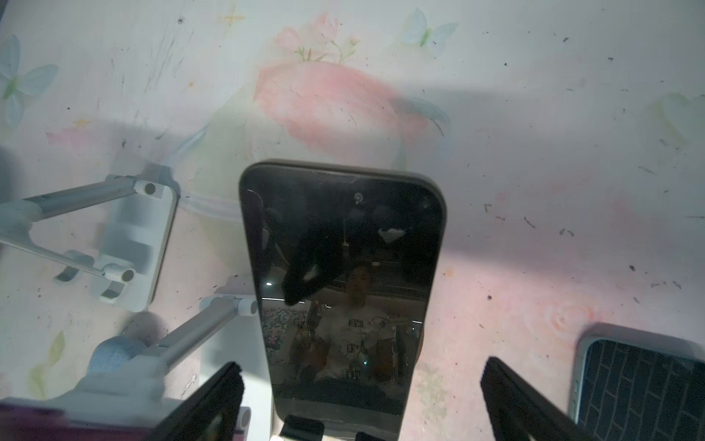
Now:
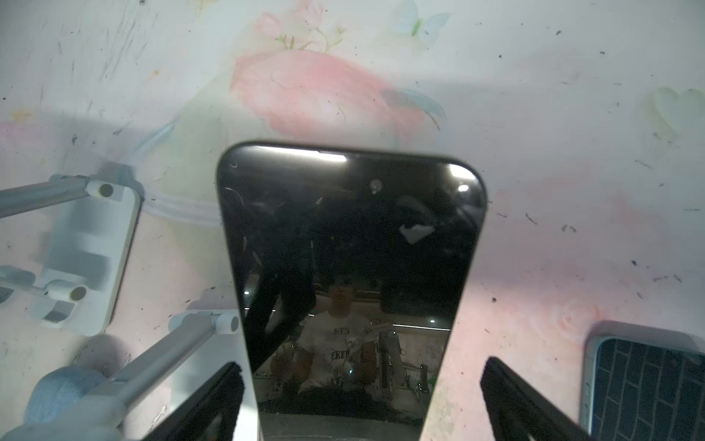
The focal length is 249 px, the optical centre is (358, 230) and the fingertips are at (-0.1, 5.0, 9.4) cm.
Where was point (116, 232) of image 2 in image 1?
[157, 225]
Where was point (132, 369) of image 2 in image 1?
[170, 338]
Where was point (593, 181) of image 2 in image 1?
[594, 187]
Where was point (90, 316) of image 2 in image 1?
[136, 295]
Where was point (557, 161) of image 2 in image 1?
[557, 167]
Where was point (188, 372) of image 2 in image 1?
[214, 348]
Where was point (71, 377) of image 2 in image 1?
[122, 345]
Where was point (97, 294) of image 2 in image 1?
[142, 277]
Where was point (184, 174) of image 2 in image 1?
[213, 175]
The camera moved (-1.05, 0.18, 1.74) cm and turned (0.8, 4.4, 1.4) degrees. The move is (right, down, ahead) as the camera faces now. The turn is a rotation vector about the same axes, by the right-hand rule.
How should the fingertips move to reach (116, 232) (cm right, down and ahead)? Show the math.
Match in image 1: (157, 225)
Lens distortion: small
With the camera's turn undone = (157, 225) rotated by (-0.8, -4.4, -1.4) degrees = (123, 234)
Disparity in x = 123 - 116 = 7 px, too small to triangulate
Estimated depth ≈ 19.8 cm
Right of the camera ≈ -19.4 cm
Down from the camera ≈ 0.1 cm
Offset = (right, down, depth) - fingertips = (-19.4, 0.1, 19.8) - (-0.1, 5.0, 9.4) = (-19.3, -4.9, 10.4) cm
Is that point where the fingertips would close? no
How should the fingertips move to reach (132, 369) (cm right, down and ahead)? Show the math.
Match in image 1: (170, 338)
Lens distortion: small, but non-square pixels can throw off triangulation
Estimated depth ≈ 12.0 cm
Right of the camera ≈ -11.0 cm
Down from the camera ≈ 6.2 cm
Offset = (right, down, depth) - fingertips = (-11.0, 6.2, 12.0) - (-0.1, 5.0, 9.4) = (-10.9, 1.2, 2.6) cm
Is that point where the fingertips would close? no
